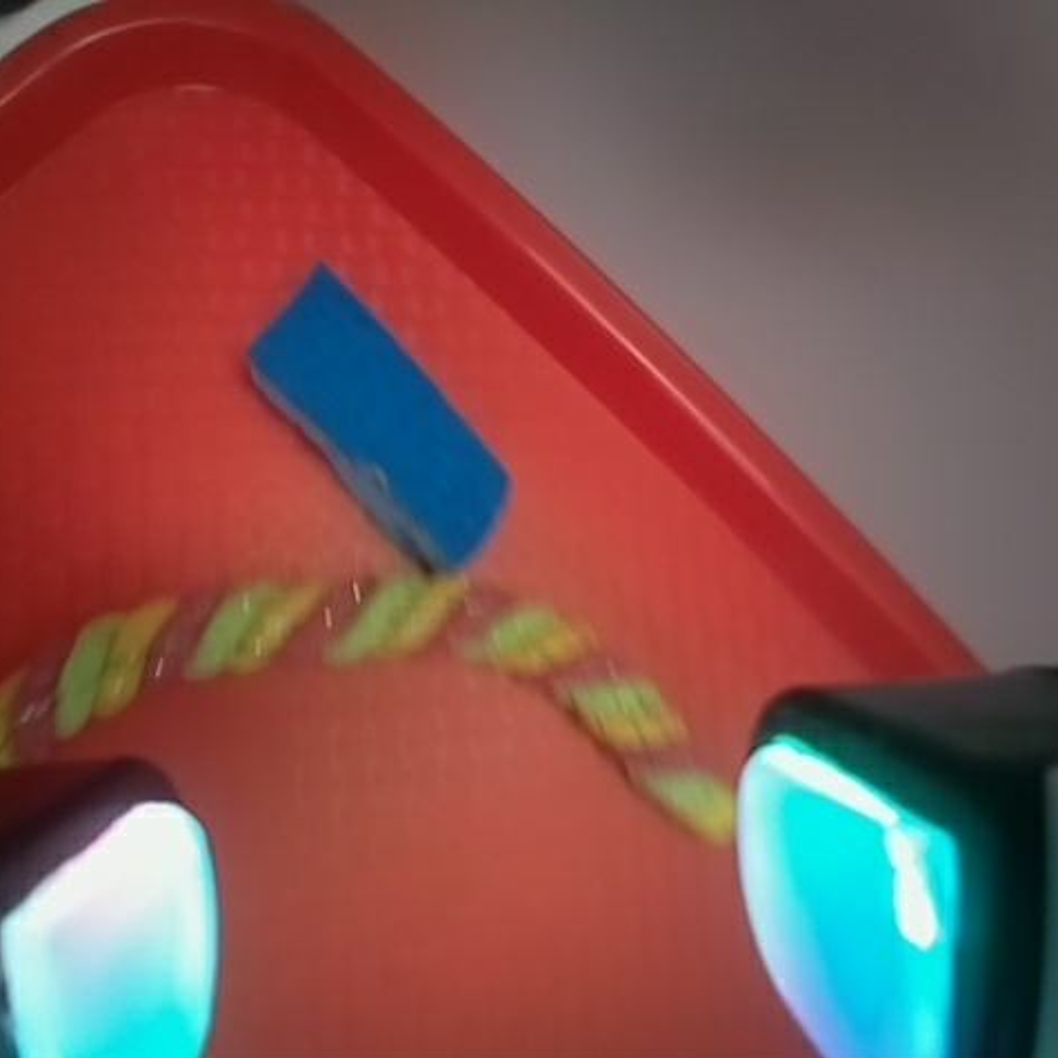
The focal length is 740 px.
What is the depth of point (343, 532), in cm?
17.3
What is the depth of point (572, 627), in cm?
17.6
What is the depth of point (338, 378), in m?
0.167
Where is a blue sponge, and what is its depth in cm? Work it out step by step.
Pixel: (327, 361)
Edge pixels: (283, 313), (482, 540)
Apparent size = √((482 - 283)² + (540 - 313)²) = 302 px
Physical size ≈ 6.9 cm
Depth = focal length · physical size / apparent size = 740 · 6.9 / 302 = 16.9 cm
